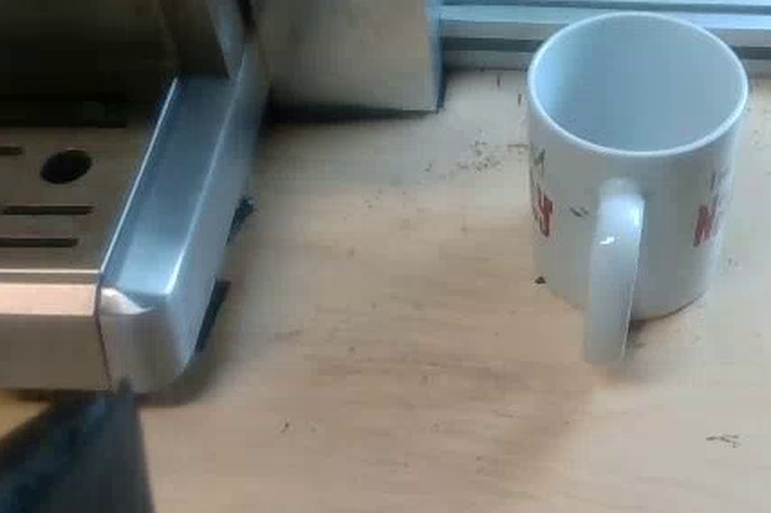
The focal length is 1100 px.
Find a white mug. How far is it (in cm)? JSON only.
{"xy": [636, 170], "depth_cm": 38.6}
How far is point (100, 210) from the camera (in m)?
0.417
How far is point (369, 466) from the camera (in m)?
0.409
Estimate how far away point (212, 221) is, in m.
0.440
